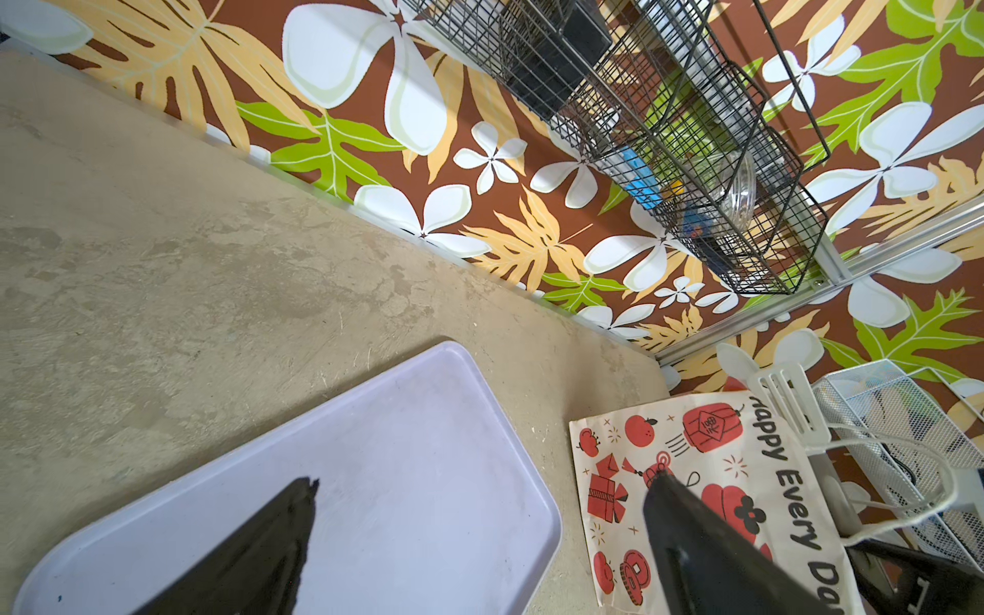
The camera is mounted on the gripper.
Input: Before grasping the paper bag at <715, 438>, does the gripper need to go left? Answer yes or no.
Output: No
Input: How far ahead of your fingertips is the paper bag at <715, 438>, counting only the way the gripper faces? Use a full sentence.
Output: Looking down the gripper's axis, the fingertips are behind the paper bag at <715, 438> by 20 cm.
